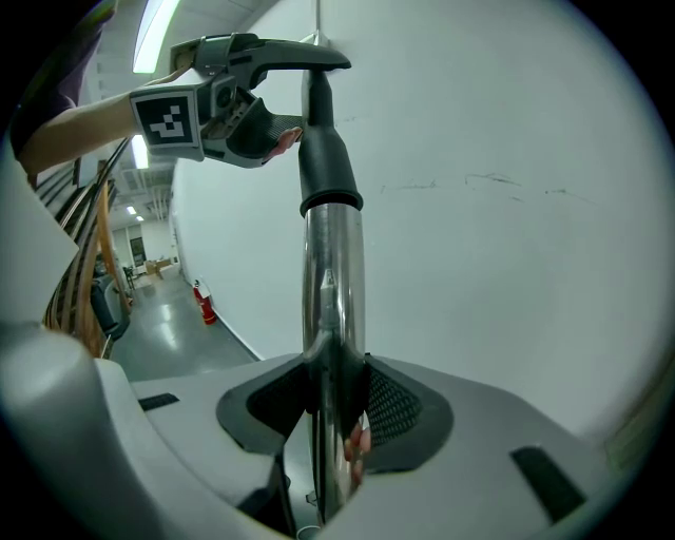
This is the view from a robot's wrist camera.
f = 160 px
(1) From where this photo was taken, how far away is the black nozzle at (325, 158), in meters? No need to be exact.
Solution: Approx. 0.10 m
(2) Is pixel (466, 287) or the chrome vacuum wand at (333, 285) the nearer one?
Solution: The chrome vacuum wand at (333, 285)
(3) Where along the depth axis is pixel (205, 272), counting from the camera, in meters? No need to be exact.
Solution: Approx. 1.02 m
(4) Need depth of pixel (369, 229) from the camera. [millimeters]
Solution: Approx. 289 mm
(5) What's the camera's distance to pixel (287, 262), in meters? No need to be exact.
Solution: Approx. 0.44 m
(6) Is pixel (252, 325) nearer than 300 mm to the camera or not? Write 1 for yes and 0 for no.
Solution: 0
